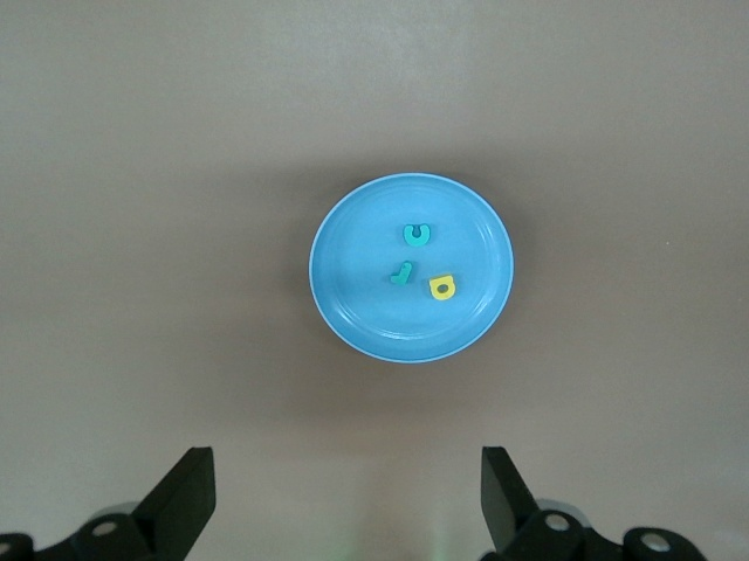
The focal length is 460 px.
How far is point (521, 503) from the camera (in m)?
0.115
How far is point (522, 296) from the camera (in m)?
0.474
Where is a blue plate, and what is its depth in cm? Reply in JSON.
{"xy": [386, 295], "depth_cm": 46.7}
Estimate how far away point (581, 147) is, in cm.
41.7
